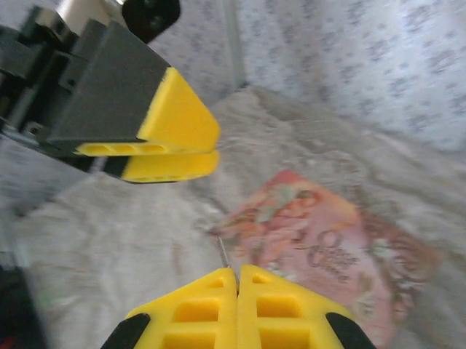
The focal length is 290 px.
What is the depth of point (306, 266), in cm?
35.0
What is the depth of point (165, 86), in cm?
11.9
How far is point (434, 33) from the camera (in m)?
0.489
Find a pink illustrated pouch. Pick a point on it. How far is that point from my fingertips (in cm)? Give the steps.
Where the fingertips would meet: pixel (237, 282), depth ≈ 9.3 cm
Pink illustrated pouch: pixel (298, 230), depth ≈ 38.9 cm
Forward = object depth − fingertip depth = 38.9 − 9.3 = 29.6 cm
Right of the fingertips ≈ 8.8 cm
Down from the fingertips ≈ 4.1 cm
Straight-line distance = √(forward² + right² + down²) = √(29.6² + 8.8² + 4.1²) = 31.2 cm
